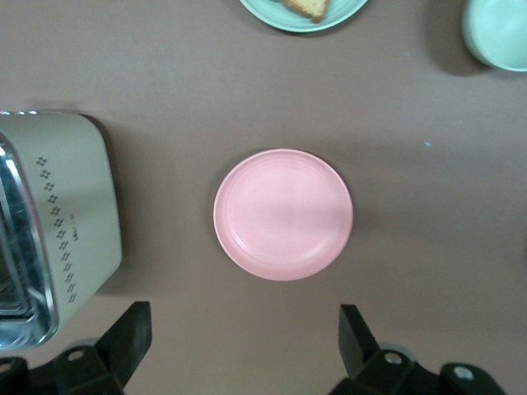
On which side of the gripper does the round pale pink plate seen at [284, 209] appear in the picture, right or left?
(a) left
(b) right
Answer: (b)
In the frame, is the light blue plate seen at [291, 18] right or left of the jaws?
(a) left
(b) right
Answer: (b)
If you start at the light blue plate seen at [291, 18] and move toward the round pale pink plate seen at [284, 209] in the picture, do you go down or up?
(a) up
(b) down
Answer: (b)
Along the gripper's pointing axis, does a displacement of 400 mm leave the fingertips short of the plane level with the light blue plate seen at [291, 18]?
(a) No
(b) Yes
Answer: (a)
